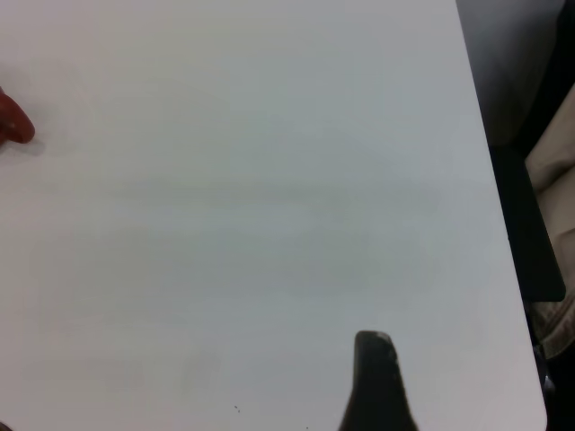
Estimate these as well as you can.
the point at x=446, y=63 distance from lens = 63.7 cm.
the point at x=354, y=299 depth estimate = 49.4 cm.
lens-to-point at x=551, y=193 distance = 101.7 cm.
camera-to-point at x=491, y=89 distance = 115.8 cm.
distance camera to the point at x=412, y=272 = 50.9 cm.
